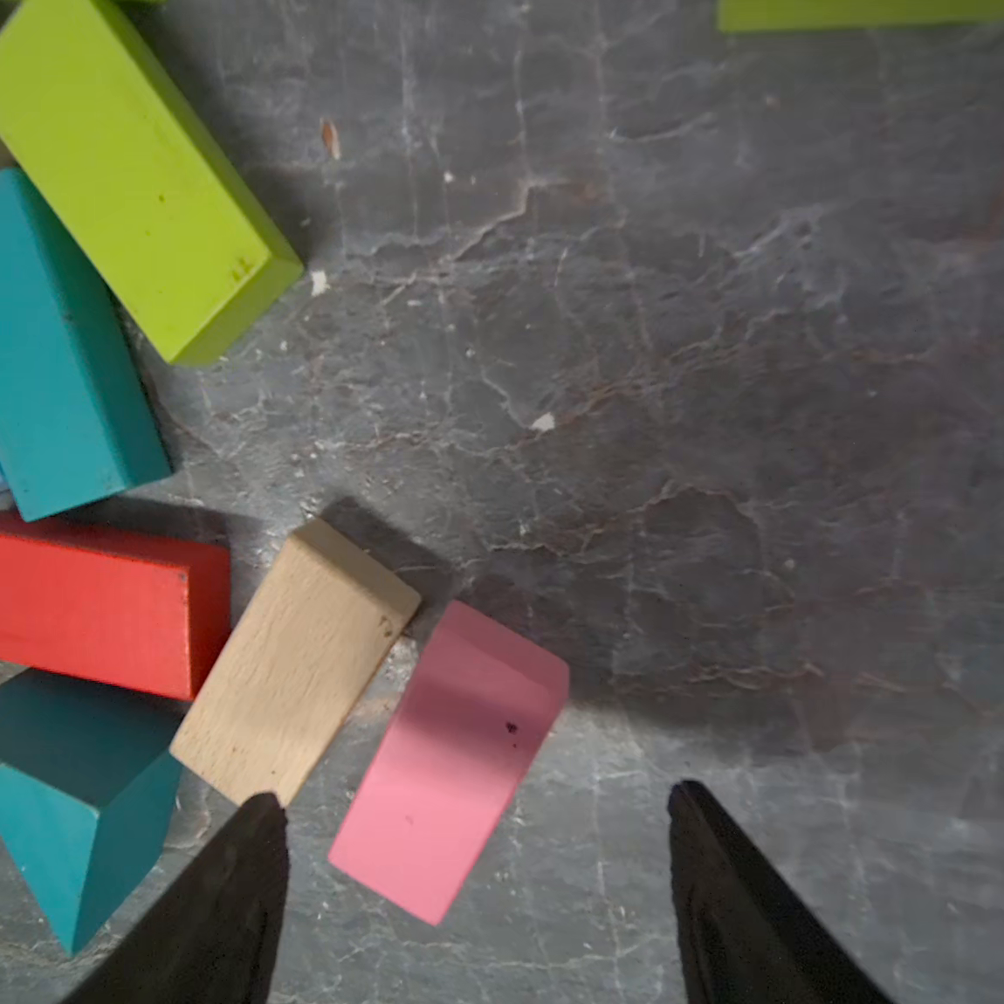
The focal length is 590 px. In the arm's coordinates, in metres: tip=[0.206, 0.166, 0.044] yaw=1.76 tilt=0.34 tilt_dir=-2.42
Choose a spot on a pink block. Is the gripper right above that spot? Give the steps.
Pink block: pixel (484, 700)
Where the gripper would land: (495, 764)
Offset right in the image ≈ -0.003 m
Offset up in the image ≈ 0.012 m
Image right, in the arm's axes = (cos(yaw), sin(yaw)) = (cos(1.76), sin(1.76)) = (-0.188, 0.982)
Image up, in the arm's axes = (-sin(yaw), cos(yaw)) = (-0.982, -0.188)
Move = offset right × image right + offset up × image up = -0.003 × (-0.188, 0.982) + 0.012 × (-0.982, -0.188) = (-0.011, -0.005) m
Target = tip + move = (0.206, 0.166) + (-0.011, -0.005) = (0.195, 0.161) m
Distance to move = √((-0.011)² + (-0.005)²) = 0.012 m
Lined up (within 0.02 m)? 0.012 < 0.02, so yes
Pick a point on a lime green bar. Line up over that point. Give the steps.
Lime green bar: pixel (82, 103)
Where the gripper would land: (495, 764)
Offset right in the image ≈ -0.076 m
Offset up in the image ≈ 0.114 m
Image right, in the arm's axes = (cos(yaw), sin(yaw)) = (cos(1.76), sin(1.76)) = (-0.188, 0.982)
Image up, in the arm's axes = (-sin(yaw), cos(yaw)) = (-0.982, -0.188)
Move = offset right × image right + offset up × image up = -0.076 × (-0.188, 0.982) + 0.114 × (-0.982, -0.188) = (-0.098, -0.096) m
Target = tip + move = (0.206, 0.166) + (-0.098, -0.096) = (0.108, 0.070) m
Distance to move = √((-0.098)² + (-0.096)²) = 0.137 m
Lined up before moving (within 0.02 m)? 0.137 ≥ 0.02, so no
